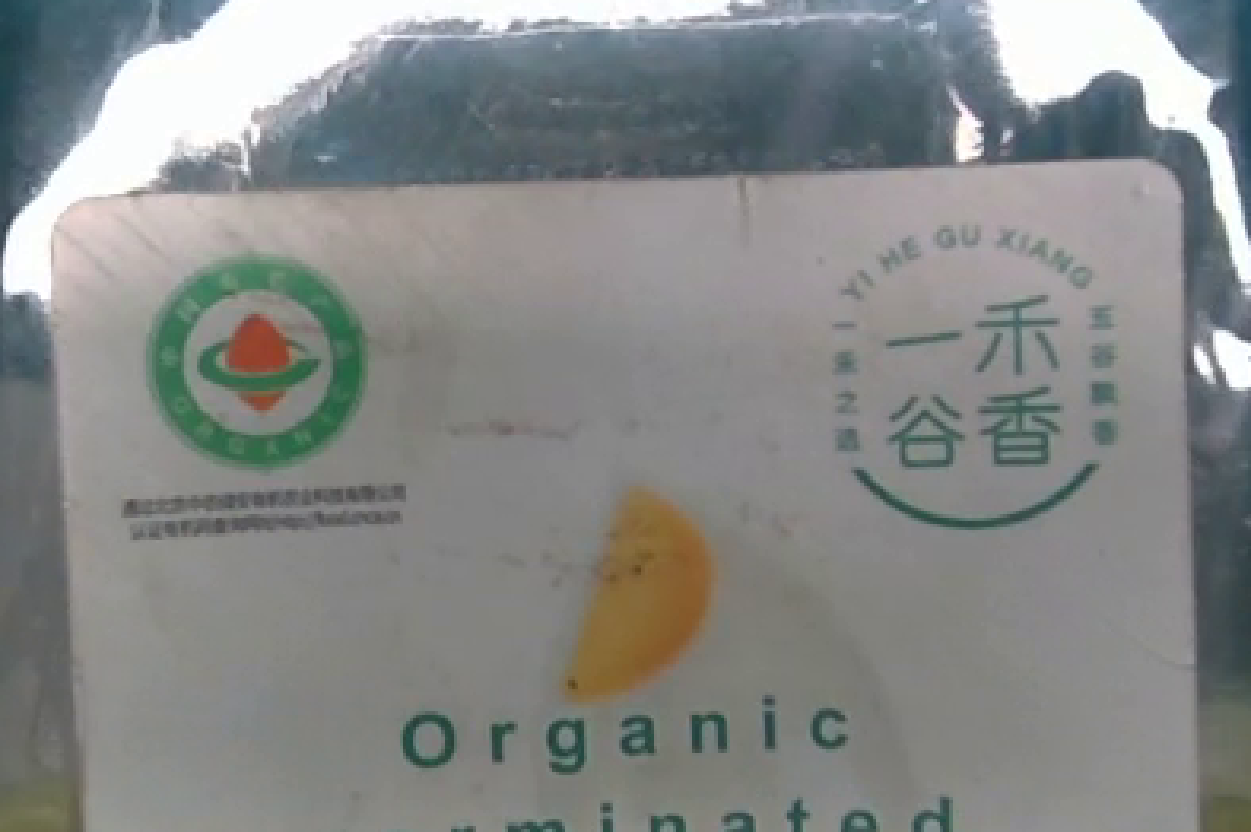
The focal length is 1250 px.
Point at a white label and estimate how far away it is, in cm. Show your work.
Location: (633, 604)
Edge pixels: (81, 684), (1192, 652)
Span in pixels = √((1192 − 81)² + (684 − 652)²) = 1111 px
Actual span ≈ 5.5 cm
Distance = focal length × actual span ÷ span in pixels = 1250 × 5.5 ÷ 1111 = 6.2 cm
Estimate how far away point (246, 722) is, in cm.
6.1
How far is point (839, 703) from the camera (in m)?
0.063
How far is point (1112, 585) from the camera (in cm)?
6.2
